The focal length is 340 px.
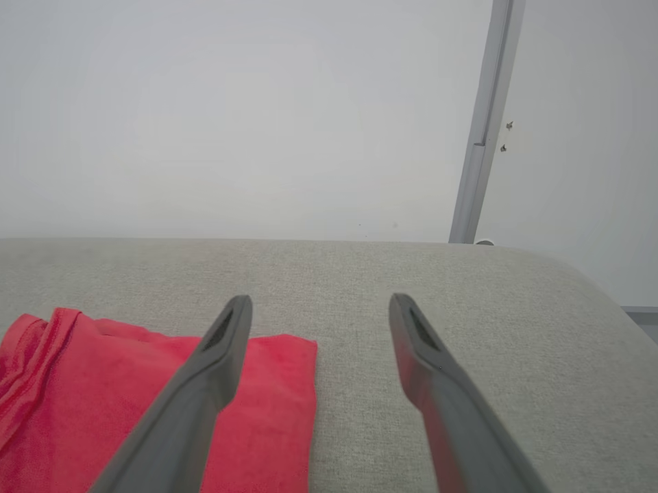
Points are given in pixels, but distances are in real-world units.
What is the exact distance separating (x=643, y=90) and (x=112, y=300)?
2.560 ft

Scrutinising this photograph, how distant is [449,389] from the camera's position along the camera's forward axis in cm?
7.3

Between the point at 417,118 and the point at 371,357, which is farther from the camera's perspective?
the point at 417,118

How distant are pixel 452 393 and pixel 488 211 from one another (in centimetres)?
61.9

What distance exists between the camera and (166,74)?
514mm

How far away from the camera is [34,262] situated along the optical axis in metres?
0.406

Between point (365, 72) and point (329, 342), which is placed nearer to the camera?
point (329, 342)

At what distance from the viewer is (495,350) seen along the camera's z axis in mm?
277

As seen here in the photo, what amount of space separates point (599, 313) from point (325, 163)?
1.390 feet

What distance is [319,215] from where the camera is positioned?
0.635m

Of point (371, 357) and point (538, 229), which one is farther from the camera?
point (538, 229)

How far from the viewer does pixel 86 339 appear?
0.705 ft

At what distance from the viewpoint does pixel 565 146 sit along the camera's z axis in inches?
22.18

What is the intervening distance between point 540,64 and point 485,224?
10.54 inches

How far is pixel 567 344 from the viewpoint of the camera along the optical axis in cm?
28.5

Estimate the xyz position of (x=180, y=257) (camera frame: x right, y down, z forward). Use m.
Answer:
(-0.181, 0.013, 0.403)

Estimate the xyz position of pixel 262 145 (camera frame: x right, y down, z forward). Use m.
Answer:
(-0.114, -0.173, 0.572)

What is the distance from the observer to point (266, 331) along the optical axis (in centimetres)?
28.6

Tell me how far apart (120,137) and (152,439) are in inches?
25.44

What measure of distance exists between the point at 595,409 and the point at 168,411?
0.286 m

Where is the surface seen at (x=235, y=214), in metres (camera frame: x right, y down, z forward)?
(-0.179, -0.061, 0.639)
